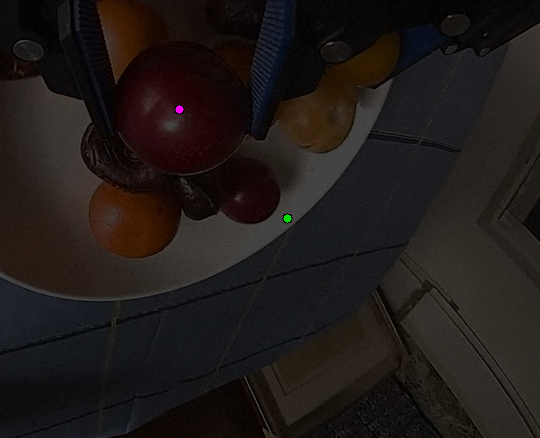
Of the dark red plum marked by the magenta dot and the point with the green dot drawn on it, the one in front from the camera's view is the dark red plum marked by the magenta dot.
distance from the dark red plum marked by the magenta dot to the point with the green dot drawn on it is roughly 184 mm
